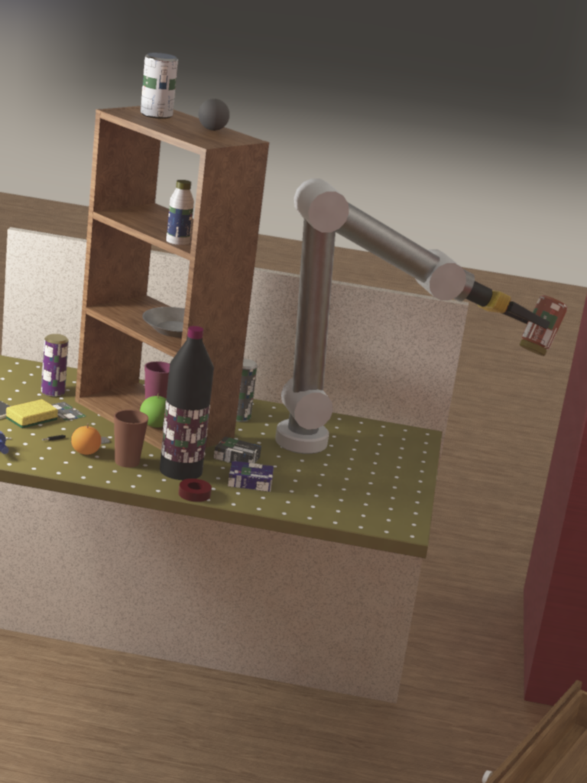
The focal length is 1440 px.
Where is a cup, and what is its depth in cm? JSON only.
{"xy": [129, 436], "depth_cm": 289.6}
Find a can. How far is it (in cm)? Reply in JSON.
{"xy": [54, 365], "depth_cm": 317.2}
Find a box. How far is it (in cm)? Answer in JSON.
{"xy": [237, 451], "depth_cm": 299.8}
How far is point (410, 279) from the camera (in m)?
7.106
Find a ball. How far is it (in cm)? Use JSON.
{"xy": [214, 114], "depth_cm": 286.7}
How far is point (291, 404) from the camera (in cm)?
307.3
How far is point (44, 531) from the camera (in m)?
3.707
